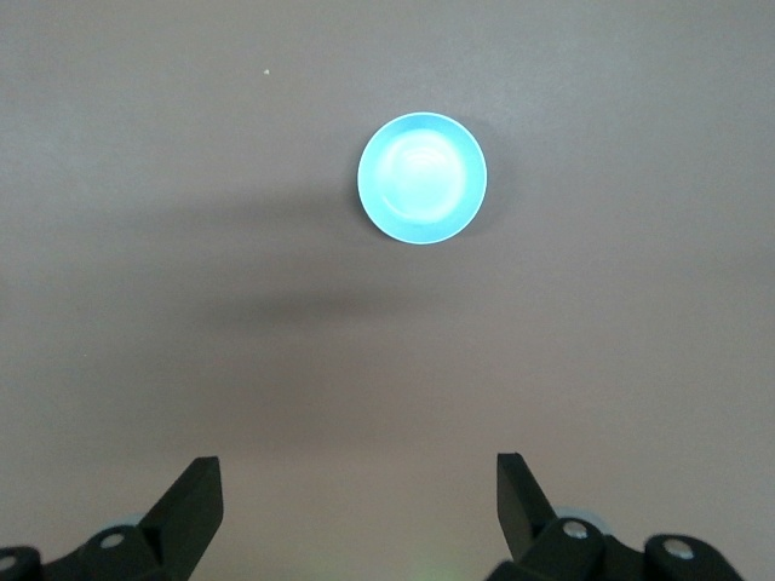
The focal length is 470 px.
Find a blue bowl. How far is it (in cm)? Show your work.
Location: (423, 177)
Opposite edges: (357, 178), (487, 178)
Size in the image = 487 - 357 = 130 px
Real size: about 12.5 cm
Depth = focal length * real size / size in the image = 470 * 12.5 / 130 = 45.2 cm
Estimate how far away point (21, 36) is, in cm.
45.1
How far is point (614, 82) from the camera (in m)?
0.446
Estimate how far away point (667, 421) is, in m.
0.553
